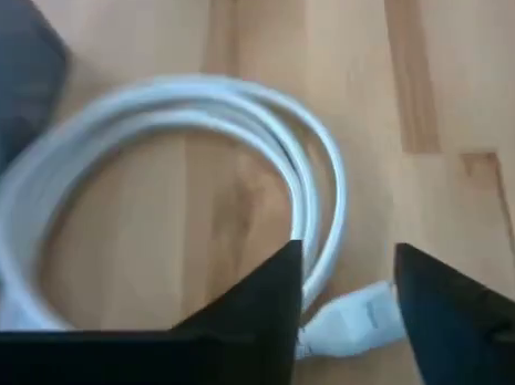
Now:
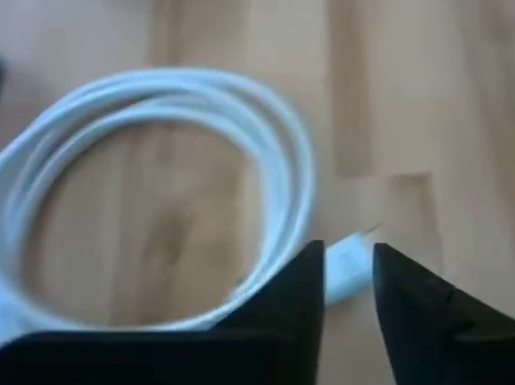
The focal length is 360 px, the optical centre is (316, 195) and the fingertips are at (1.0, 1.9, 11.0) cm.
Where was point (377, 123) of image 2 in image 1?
[440, 103]
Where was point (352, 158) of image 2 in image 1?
[418, 137]
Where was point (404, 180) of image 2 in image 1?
[471, 157]
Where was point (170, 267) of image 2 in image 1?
[239, 239]
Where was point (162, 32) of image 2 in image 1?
[219, 30]
